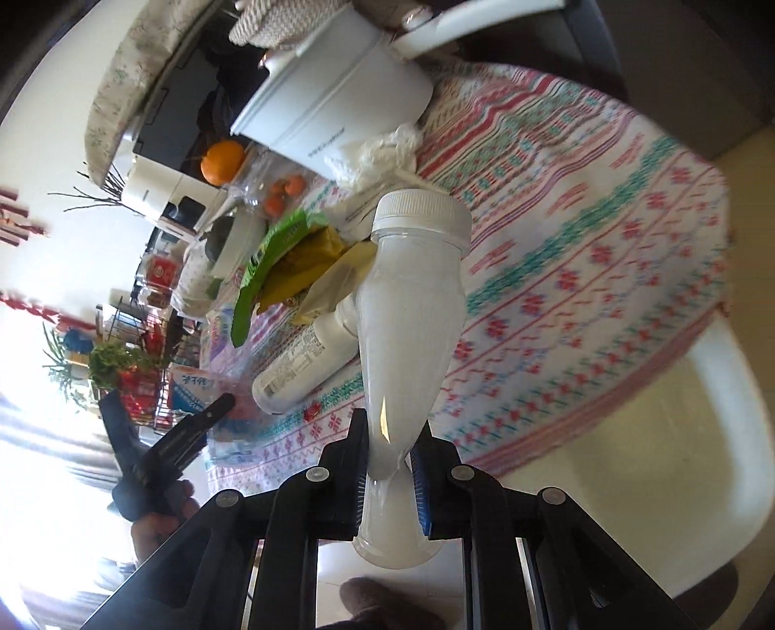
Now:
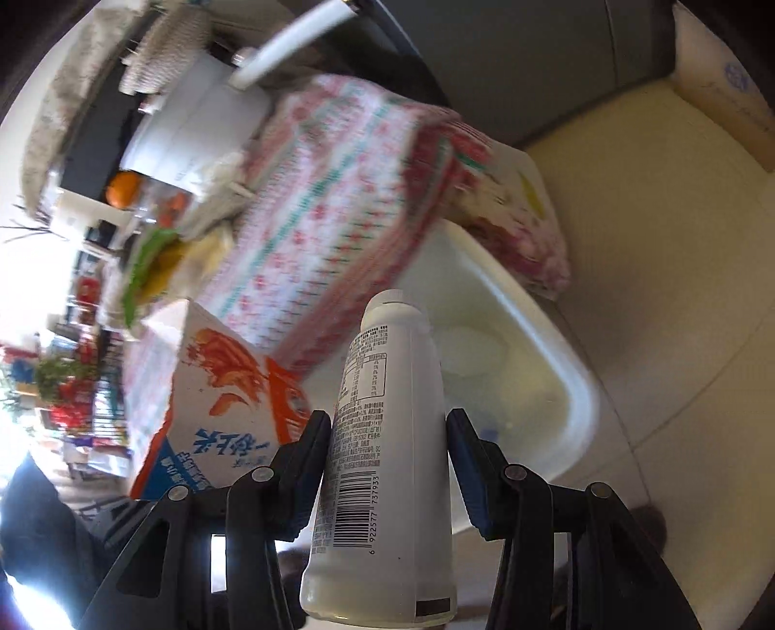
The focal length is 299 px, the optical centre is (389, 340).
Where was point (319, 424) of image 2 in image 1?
on the gripper
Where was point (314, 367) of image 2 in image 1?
hidden
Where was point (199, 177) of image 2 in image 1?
[345, 155]
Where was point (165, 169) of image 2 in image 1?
[296, 139]
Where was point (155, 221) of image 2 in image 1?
[258, 204]
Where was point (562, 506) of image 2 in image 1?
on the gripper
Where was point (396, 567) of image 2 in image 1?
out of view
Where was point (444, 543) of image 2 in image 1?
on the gripper
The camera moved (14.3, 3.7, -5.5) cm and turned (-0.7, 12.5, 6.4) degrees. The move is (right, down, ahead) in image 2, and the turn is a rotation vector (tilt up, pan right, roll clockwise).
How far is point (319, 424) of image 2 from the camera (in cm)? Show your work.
Same point in image 1: it moves with the camera, so can't triangulate
Depth by eye ≈ 10.8 cm
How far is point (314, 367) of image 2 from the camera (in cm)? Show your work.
Same point in image 1: hidden, so can't triangulate
Depth by eye ≈ 24.8 cm
